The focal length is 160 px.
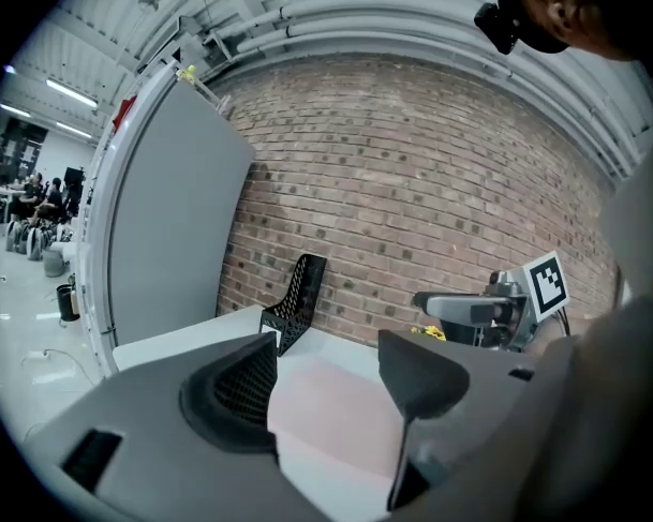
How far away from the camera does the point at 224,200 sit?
614mm

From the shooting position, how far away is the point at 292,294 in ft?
2.00

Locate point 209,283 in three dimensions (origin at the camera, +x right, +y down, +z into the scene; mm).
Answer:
(-539, 108, 653)

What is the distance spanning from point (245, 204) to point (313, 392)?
0.84 meters

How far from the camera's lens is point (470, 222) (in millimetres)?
534

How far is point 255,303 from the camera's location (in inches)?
29.36

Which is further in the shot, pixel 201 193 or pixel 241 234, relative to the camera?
pixel 241 234

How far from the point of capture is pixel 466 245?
0.54 meters

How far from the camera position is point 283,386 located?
0.33 meters

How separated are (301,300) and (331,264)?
20.6 centimetres

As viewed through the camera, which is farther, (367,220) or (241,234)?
(241,234)

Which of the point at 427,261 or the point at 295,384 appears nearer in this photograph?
the point at 295,384

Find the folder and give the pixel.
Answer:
[330, 413]

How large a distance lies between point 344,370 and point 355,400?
0.12m

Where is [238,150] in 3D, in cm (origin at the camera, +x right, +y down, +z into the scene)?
(-39.1, -48.7, 57.8)

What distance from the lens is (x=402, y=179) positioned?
59.5 cm

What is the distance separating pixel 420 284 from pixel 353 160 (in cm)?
60.1

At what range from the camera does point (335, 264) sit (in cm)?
66.1
